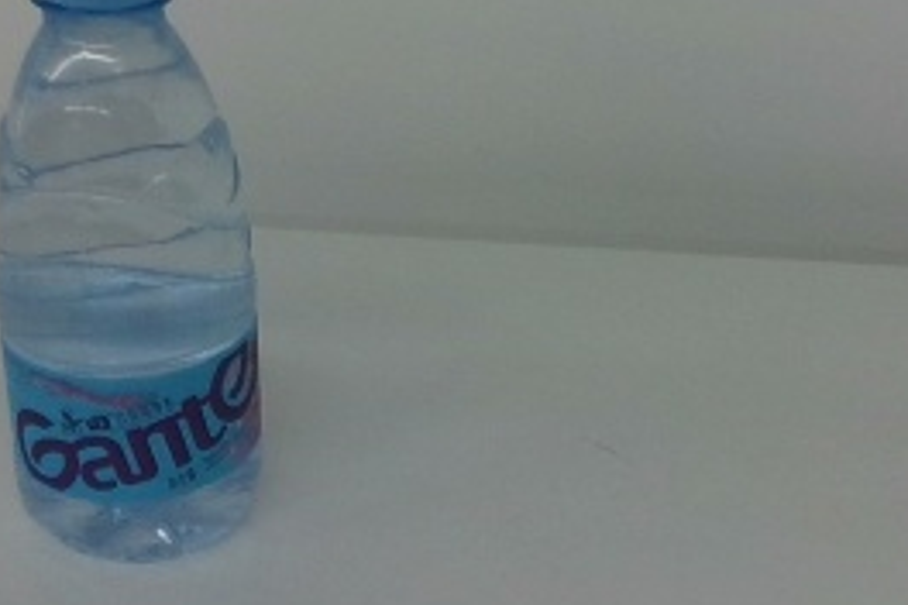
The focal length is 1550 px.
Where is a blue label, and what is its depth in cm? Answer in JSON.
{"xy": [128, 438], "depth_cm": 41.0}
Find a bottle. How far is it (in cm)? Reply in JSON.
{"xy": [118, 214], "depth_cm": 39.0}
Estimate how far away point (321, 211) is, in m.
0.661
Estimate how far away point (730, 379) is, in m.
0.536
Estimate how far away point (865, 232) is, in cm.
65.8
